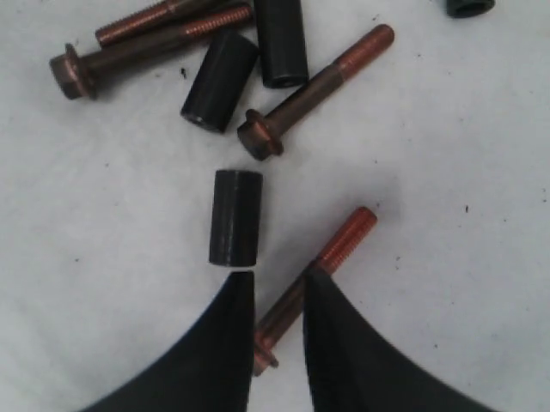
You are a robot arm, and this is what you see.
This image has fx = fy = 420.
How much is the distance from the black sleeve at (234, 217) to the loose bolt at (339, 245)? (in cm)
4.3 centimeters
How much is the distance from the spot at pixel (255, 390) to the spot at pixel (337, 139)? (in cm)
10.3 centimeters
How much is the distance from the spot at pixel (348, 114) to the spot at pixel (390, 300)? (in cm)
7.8 centimeters
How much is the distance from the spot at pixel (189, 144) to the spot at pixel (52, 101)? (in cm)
5.0 centimeters
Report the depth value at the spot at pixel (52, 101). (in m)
0.155 meters
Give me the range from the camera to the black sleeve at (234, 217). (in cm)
15.0 centimeters
